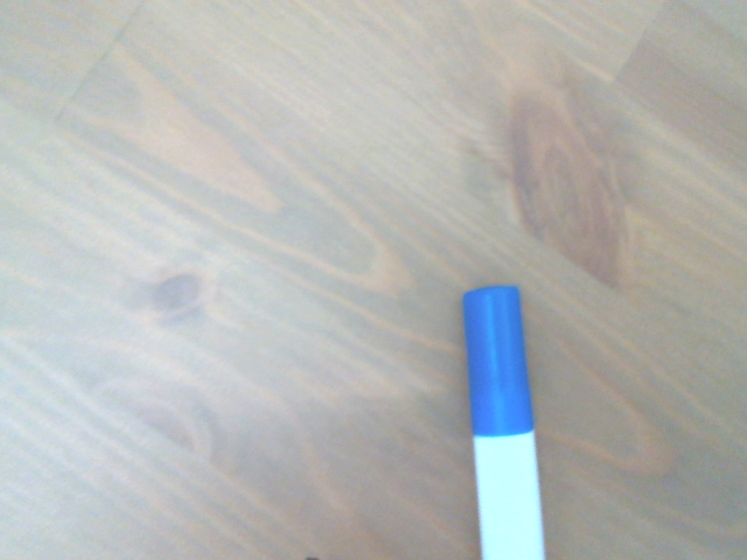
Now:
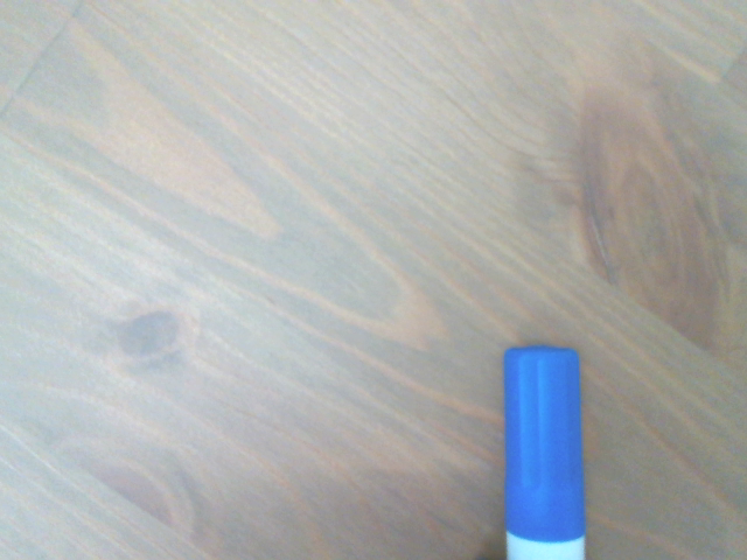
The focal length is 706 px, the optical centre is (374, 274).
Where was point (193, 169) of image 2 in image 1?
[207, 159]
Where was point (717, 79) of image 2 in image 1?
[613, 80]
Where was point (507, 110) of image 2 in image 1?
[454, 107]
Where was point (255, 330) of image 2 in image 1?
[262, 286]
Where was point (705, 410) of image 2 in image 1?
[614, 335]
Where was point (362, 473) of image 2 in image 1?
[351, 396]
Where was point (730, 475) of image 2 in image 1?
[635, 385]
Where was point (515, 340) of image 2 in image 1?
[466, 286]
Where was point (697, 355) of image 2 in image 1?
[606, 293]
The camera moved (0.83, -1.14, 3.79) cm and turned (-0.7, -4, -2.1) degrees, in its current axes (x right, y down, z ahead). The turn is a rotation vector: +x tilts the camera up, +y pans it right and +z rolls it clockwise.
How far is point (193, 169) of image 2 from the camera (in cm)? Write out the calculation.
In image 1: (207, 159)
Lens distortion: small
Corrected for the turn = (207, 159) rotated by (0.7, 4, 2.1) degrees = (262, 147)
Disparity in x = 262 - 193 = 69 px
Pixels from centre = 262 - 374 = -112 px
Depth = (focal length × move right - pixels from centre × move ahead) / disparity = (706 × 0.83 - (-112) × 3.79) / 69 = (585.98 - (-424.48)) / 69 = 1010.46 / 69 = 14.6 cm
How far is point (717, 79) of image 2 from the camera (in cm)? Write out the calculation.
In image 1: (613, 80)
Lens distortion: small
Corrected for the turn = (613, 80) rotated by (0.7, 4, 2.1) degrees = (678, 75)
Disparity in x = 678 - 717 = -39 px
Pixels from centre = 678 - 374 = 304 px
Depth = (focal length × move right - pixels from centre × move ahead) / disparity = (706 × 0.83 - 304 × 3.79) / (-39) = (585.98 - 1152.16) / (-39) = -566.18 / (-39) = 14.5 cm
